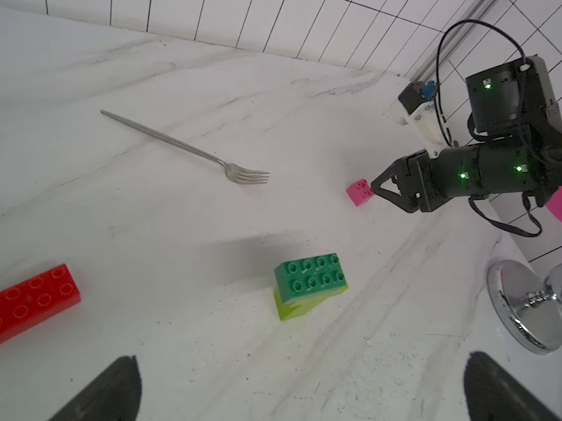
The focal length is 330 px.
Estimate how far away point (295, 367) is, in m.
0.354
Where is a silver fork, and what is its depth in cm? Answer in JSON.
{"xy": [250, 178], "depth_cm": 45.8}
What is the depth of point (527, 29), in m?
0.706
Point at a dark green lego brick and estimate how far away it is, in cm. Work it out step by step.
Location: (309, 277)
Edge pixels: (277, 284), (342, 271)
Apparent size = sqrt((342 - 277)^2 + (284 - 271)^2) = 66 px
Physical size: about 6.7 cm
Depth = focal length * physical size / apparent size = 330 * 6.7 / 66 = 33.5 cm
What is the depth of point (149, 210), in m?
0.370
